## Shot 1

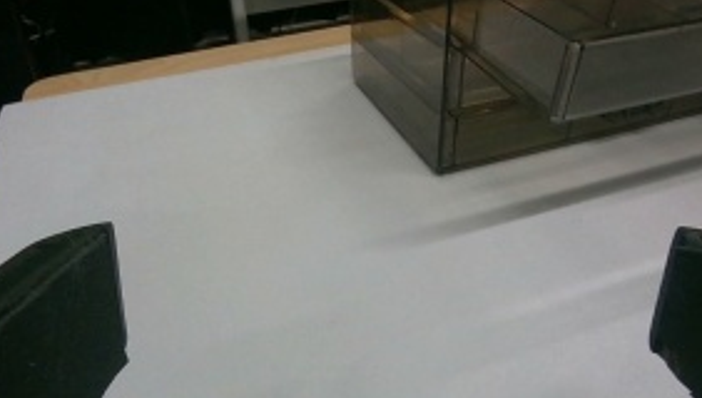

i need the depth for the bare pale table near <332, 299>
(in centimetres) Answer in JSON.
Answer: {"value_cm": 22.6}
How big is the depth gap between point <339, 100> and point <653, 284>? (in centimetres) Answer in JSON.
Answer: {"value_cm": 14.7}
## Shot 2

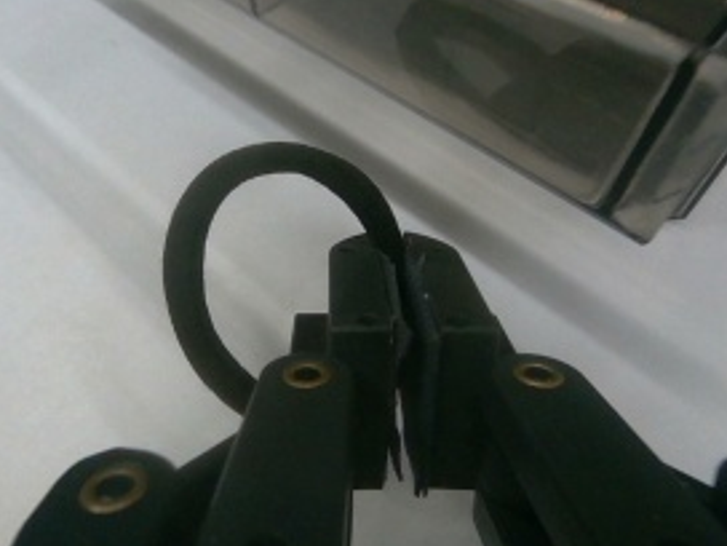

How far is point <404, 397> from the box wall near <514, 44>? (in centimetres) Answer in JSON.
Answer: {"value_cm": 5.1}
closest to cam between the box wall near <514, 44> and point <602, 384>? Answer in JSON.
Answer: {"value": "box wall near <514, 44>"}
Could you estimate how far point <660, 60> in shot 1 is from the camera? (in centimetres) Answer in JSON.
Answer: {"value_cm": 20.0}
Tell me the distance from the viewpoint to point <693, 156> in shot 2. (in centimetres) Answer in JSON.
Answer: {"value_cm": 7.2}
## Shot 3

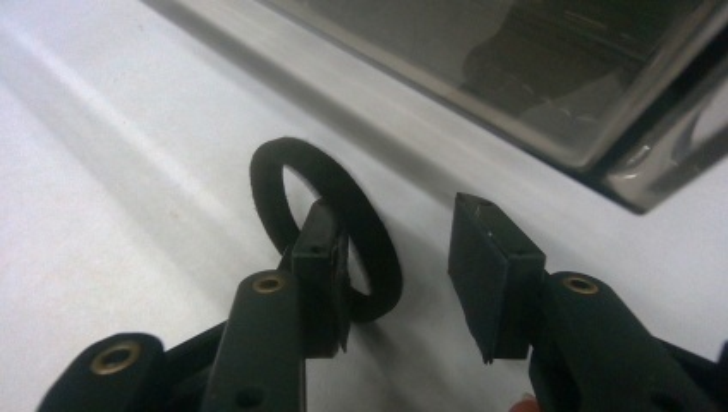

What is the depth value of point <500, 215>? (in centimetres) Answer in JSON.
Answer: {"value_cm": 8.4}
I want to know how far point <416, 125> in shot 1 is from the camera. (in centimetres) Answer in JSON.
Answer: {"value_cm": 30.5}
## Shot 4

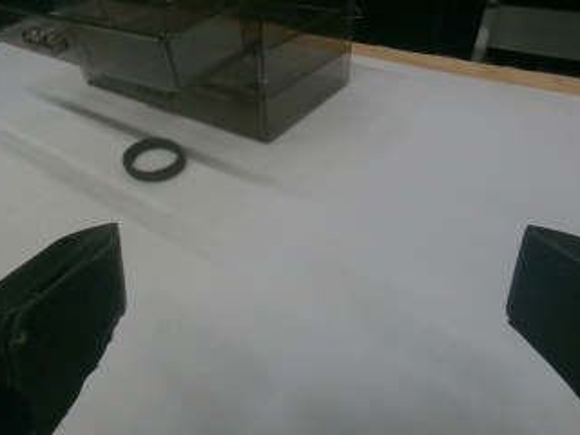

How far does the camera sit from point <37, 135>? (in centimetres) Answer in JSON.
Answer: {"value_cm": 31.9}
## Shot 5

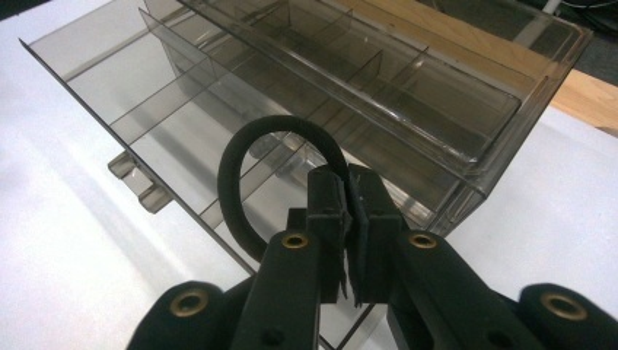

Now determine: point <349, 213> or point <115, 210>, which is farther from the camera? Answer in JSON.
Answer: {"value": "point <115, 210>"}
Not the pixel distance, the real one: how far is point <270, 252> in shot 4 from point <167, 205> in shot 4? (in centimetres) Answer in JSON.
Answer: {"value_cm": 7.9}
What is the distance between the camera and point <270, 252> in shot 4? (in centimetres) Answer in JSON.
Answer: {"value_cm": 21.5}
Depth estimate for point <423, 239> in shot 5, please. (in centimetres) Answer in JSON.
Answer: {"value_cm": 7.3}
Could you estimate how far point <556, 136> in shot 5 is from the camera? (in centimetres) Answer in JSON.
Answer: {"value_cm": 25.7}
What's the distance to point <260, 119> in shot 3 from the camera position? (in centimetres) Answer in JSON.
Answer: {"value_cm": 14.0}
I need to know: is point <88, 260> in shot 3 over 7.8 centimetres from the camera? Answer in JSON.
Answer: {"value": true}
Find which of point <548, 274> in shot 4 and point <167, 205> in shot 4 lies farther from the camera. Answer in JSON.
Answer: {"value": "point <167, 205> in shot 4"}
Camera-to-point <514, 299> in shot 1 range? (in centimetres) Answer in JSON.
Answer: {"value_cm": 22.2}
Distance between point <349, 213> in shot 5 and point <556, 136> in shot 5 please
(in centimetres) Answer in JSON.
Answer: {"value_cm": 25.6}
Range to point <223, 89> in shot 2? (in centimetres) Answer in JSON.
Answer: {"value_cm": 19.5}
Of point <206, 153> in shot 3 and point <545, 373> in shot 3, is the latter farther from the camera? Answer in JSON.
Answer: {"value": false}
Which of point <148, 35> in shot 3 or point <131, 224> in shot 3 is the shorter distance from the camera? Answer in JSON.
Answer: {"value": "point <131, 224> in shot 3"}
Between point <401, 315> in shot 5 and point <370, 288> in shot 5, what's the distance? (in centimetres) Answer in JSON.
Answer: {"value_cm": 1.0}
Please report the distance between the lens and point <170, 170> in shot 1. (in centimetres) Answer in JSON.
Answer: {"value_cm": 31.1}
